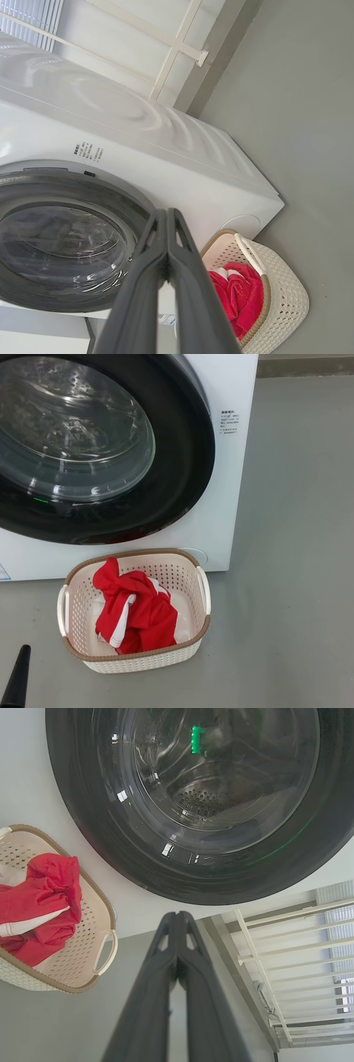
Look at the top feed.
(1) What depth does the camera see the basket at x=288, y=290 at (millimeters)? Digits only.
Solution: 448
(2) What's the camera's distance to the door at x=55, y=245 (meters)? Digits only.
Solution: 0.569
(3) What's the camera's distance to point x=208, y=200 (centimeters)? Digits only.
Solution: 51.9
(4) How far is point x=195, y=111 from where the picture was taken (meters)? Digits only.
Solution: 1.180
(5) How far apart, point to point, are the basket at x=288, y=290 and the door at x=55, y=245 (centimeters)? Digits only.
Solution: 50.7
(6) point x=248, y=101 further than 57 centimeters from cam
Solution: yes
